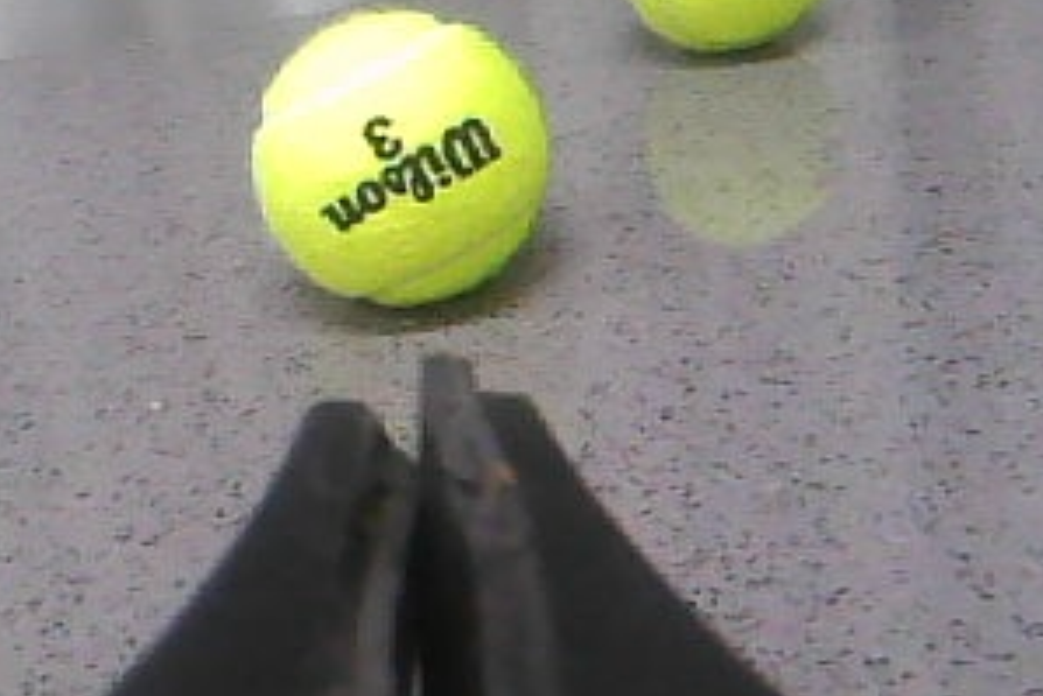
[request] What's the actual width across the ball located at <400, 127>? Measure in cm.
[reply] That'd be about 6.6 cm.
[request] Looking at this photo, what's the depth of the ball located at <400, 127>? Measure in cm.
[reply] I'd estimate 36.8 cm.
